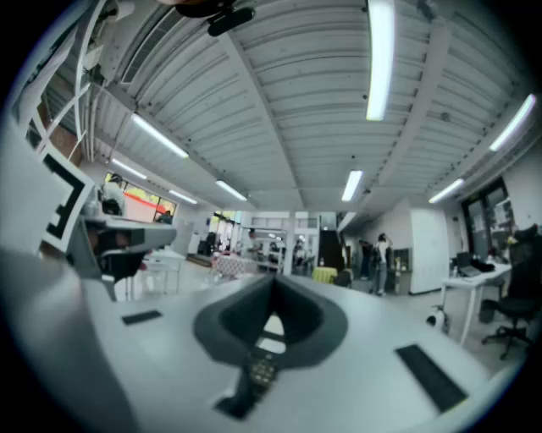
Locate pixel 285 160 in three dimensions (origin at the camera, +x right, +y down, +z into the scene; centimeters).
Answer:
(19.7, -95.8, 219.2)

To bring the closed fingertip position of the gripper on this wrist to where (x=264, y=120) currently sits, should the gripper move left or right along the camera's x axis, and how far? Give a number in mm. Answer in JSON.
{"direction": "left", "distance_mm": 128}

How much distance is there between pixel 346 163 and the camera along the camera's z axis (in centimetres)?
228.2

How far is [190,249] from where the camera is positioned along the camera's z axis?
18.370 feet

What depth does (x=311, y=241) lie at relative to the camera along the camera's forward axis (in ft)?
19.837

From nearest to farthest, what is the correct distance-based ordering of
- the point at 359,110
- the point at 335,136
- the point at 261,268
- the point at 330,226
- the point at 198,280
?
the point at 359,110
the point at 335,136
the point at 198,280
the point at 261,268
the point at 330,226

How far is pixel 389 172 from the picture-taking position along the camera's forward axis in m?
1.982

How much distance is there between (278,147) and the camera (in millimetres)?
1916

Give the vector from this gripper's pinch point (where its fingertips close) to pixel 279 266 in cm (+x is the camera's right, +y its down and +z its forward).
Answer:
(16.2, 162.2, 367.9)

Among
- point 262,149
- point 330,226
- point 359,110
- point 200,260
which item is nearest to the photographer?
point 359,110

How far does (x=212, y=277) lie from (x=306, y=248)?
4242mm

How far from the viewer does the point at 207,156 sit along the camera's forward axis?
8.275ft

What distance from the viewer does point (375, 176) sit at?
243.6cm

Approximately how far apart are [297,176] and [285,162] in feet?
2.680

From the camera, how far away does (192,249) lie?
18.658 ft

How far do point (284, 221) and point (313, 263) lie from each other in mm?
2402

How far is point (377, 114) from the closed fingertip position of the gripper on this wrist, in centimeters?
176.4

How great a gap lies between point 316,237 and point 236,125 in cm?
548.2

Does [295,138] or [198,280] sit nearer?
[295,138]

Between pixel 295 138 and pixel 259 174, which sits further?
pixel 259 174

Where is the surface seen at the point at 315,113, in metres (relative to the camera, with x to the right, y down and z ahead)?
(0.555, -1.366, 1.439)

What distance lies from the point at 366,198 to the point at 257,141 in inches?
130.40

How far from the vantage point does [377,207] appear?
143.88 inches

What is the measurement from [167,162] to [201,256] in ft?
14.988

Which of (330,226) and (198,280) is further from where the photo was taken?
(330,226)

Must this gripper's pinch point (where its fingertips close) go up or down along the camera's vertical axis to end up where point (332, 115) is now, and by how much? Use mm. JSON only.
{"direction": "up", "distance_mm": 1400}

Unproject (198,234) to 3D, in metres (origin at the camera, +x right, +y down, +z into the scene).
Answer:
(-4.000, 1.129, 6.044)
